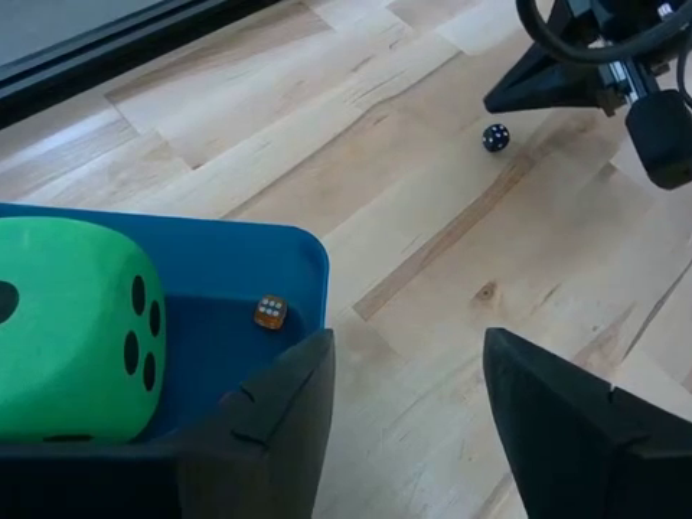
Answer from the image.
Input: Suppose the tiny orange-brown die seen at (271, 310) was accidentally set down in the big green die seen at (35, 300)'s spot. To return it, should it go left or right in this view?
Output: right
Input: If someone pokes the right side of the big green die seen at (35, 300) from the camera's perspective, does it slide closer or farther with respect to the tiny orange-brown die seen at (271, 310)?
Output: farther
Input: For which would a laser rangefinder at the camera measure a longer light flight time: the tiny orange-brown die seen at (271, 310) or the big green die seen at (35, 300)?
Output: the tiny orange-brown die
